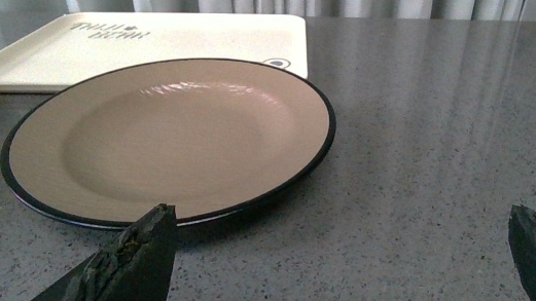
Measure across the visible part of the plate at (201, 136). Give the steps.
Real size ~ 21.1 cm
Opposite edges: (2, 150), (333, 135)
Size in pixels = sqrt((333 - 2)**2 + (150 - 135)**2) = 331 px
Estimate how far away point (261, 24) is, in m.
0.639
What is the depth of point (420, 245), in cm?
25.8
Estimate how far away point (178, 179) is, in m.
0.296
